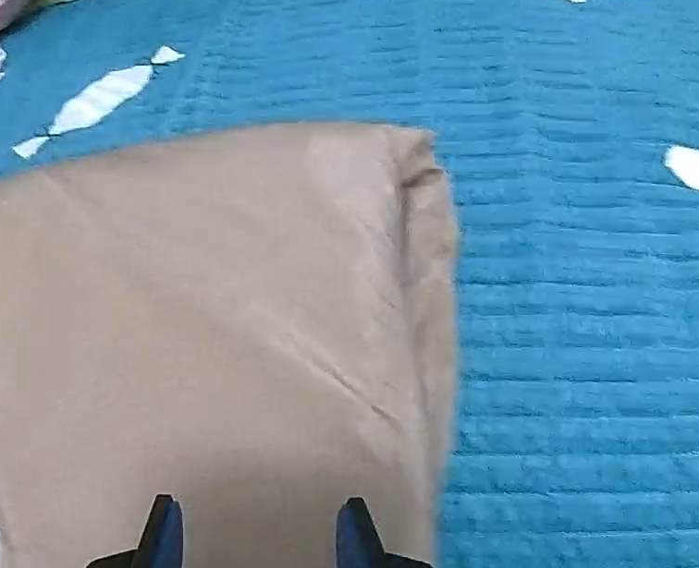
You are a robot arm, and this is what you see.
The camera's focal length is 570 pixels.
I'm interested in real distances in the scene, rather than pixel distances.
point [300, 405] / point [446, 214] distance:
13.8 cm
estimated depth of point [514, 105]:
36.1 cm
depth at point [13, 363]:
23.9 cm
depth to point [5, 308]:
25.4 cm
